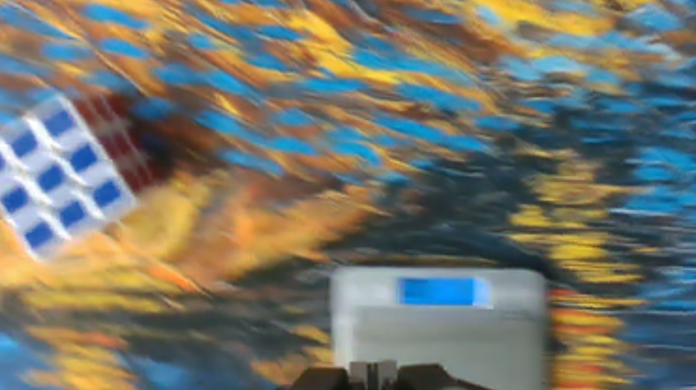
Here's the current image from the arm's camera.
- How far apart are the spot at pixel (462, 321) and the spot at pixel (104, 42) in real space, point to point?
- 231 mm
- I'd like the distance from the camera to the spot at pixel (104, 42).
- 432 mm
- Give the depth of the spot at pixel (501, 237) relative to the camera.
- 438 mm
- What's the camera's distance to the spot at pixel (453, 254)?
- 440 mm
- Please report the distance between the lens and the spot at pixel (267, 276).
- 447 mm
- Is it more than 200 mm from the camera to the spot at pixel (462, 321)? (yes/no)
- yes
